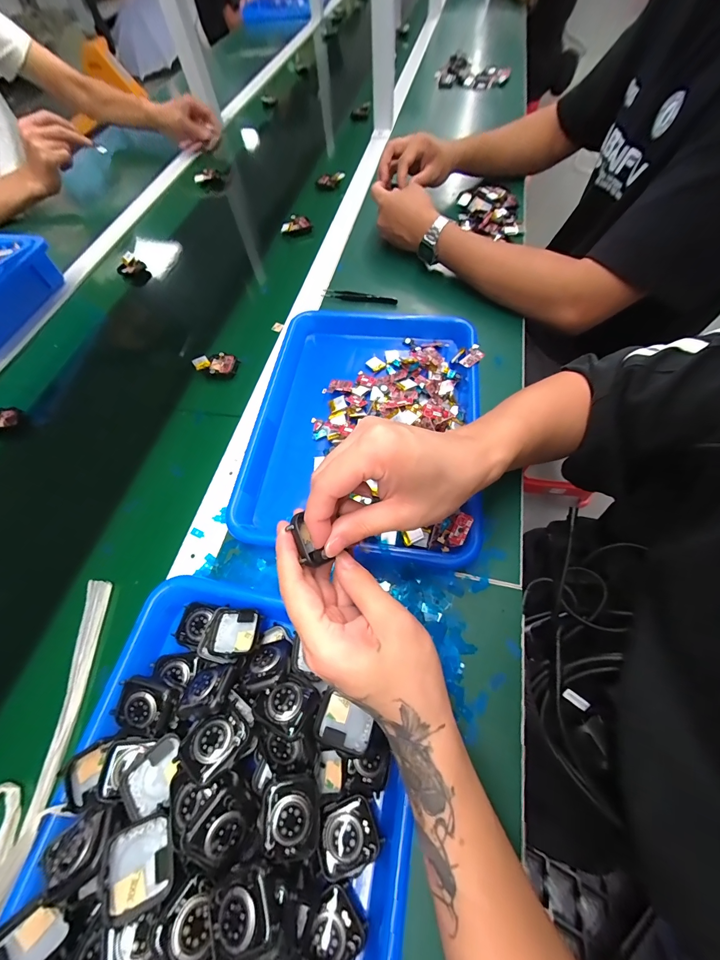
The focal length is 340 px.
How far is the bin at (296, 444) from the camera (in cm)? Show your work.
Edge pixels: (374, 312), (376, 561)
Actual span ≈ 29.8 cm
Apparent span = √((376 − 374)² + (561 − 312)²) = 249 px
Distance from the camera = focal length × actual span / apparent span = 340 × 29.8 / 249 = 40.7 cm
